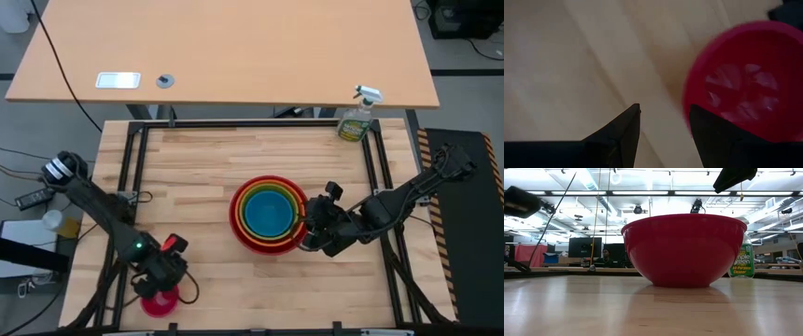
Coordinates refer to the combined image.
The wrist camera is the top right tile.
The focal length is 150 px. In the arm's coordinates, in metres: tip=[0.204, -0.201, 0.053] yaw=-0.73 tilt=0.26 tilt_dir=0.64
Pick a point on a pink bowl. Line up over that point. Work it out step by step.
Pink bowl: pixel (751, 80)
Where the gripper would land: (661, 97)
Error right in the picture ≈ 0.068 m
Error up in the picture ≈ 0.022 m
Picture right, in the arm's axes = (cos(yaw), sin(yaw)) = (cos(-0.73), sin(-0.73)) = (0.745, -0.667)
Picture up, in the arm's axes = (-sin(yaw), cos(yaw)) = (0.667, 0.745)
Move = error right × picture right + error up × picture up = 0.068 × (0.745, -0.667) + 0.022 × (0.667, 0.745) = (0.065, -0.029) m
Goal = tip + move = (0.204, -0.201) + (0.065, -0.029) = (0.269, -0.230) m
Length of the move = √(0.065² + (-0.029)²) = 0.071 m
Lined up before moving (within 0.02 m)? 0.071 ≥ 0.02, so no
